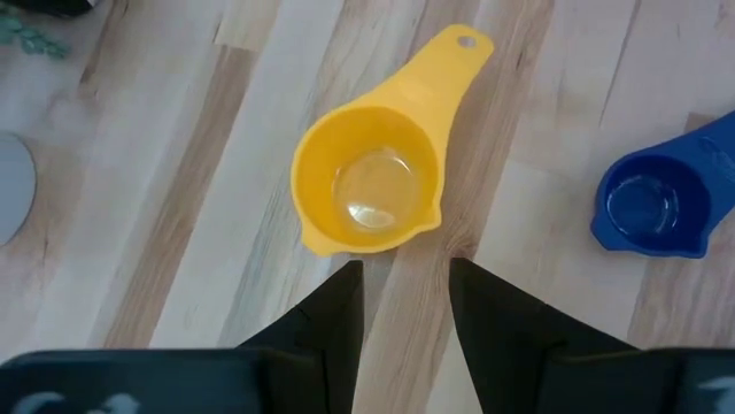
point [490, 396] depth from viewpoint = 3.1 in
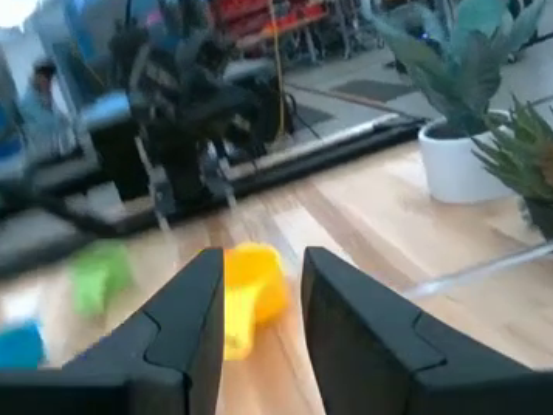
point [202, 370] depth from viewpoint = 2.8 in
